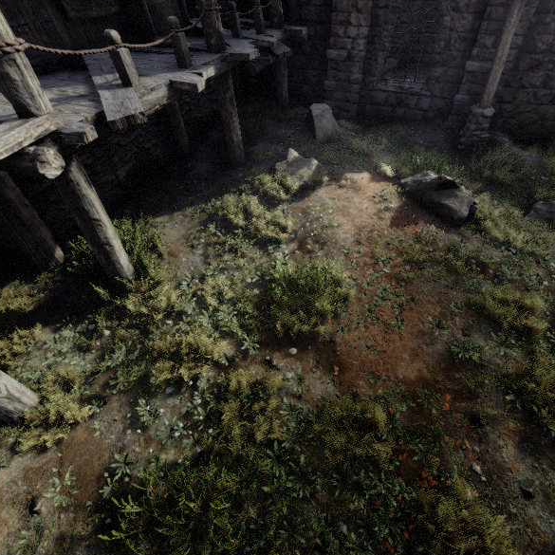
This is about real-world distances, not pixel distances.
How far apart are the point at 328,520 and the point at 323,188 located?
20.6ft

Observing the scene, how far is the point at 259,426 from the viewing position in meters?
4.02

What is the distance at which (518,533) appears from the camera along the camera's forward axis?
124 inches

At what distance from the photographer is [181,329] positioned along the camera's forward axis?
16.8 feet

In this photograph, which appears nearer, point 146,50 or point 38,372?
point 38,372

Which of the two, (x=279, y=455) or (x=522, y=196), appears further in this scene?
(x=522, y=196)

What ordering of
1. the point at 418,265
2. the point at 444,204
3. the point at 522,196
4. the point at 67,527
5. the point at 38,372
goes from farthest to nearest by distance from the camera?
the point at 522,196 → the point at 444,204 → the point at 418,265 → the point at 38,372 → the point at 67,527

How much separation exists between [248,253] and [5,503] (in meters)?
4.77

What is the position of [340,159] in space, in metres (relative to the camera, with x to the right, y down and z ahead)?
(1.73, -3.23, 8.26)

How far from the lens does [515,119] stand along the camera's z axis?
1062cm

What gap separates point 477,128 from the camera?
9.44m

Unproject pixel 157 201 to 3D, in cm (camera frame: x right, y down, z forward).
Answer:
(-301, -192, 769)

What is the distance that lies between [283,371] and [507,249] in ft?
15.9

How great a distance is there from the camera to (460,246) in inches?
221

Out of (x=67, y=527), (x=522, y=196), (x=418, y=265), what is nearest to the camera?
(x=67, y=527)

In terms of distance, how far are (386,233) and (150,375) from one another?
5.00 m

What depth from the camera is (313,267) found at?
17.4 ft

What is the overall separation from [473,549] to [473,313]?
3005 mm

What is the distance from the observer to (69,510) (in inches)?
142

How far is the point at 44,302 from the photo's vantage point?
5.59m

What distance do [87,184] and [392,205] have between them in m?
5.71

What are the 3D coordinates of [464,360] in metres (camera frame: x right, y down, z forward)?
(2.69, 1.19, 4.34)

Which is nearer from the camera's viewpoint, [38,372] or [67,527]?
[67,527]
